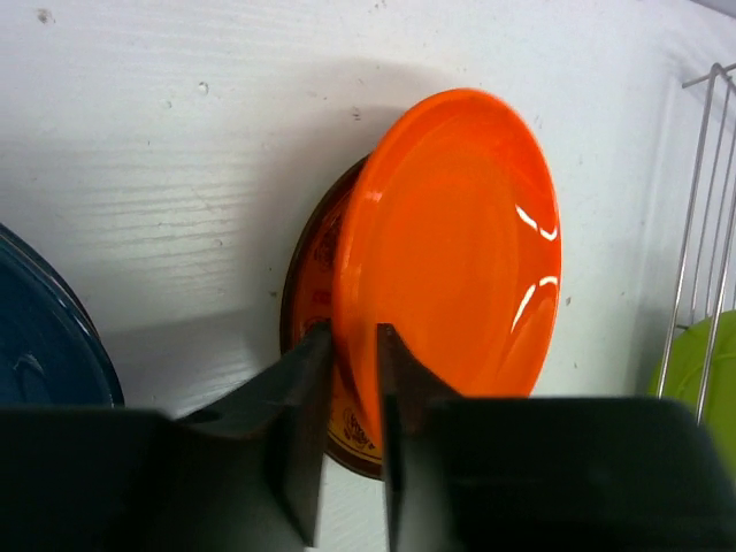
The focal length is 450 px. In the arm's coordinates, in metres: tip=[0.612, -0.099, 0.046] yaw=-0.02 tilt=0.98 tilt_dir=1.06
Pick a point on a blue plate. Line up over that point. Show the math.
Blue plate: pixel (54, 361)
Spot straight below the gripper: (353, 331)
Gap right in the image ≈ -0.082 m
Gap up in the image ≈ 0.001 m
Image right, in the arm's axes = (cos(yaw), sin(yaw)) = (cos(-0.02), sin(-0.02)) = (1.000, -0.020)
Image up, in the arm's axes = (-sin(yaw), cos(yaw)) = (0.020, 1.000)
Move = gap right · image right + gap up · image up = -0.082 · (1.000, -0.020) + 0.001 · (0.020, 1.000) = (-0.082, 0.003) m
Target = tip + move = (0.612, -0.099) + (-0.082, 0.003) = (0.530, -0.096) m
Length of the move = √((-0.082)² + 0.003²) = 0.082 m
Already lined up (within 0.02 m)? 0.082 ≥ 0.02, so no
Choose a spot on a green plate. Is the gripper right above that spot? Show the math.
Green plate: pixel (688, 347)
Spot straight below the gripper: (353, 331)
Gap right in the image ≈ 0.289 m
Gap up in the image ≈ -0.043 m
Image right, in the arm's axes = (cos(yaw), sin(yaw)) = (cos(-0.02), sin(-0.02)) = (1.000, -0.020)
Image up, in the arm's axes = (-sin(yaw), cos(yaw)) = (0.020, 1.000)
Move = gap right · image right + gap up · image up = 0.289 · (1.000, -0.020) + (-0.043) · (0.020, 1.000) = (0.288, -0.049) m
Target = tip + move = (0.612, -0.099) + (0.288, -0.049) = (0.900, -0.148) m
Length of the move = √(0.288² + (-0.049)²) = 0.292 m
Lined up (within 0.02 m)? 0.292 ≥ 0.02, so no
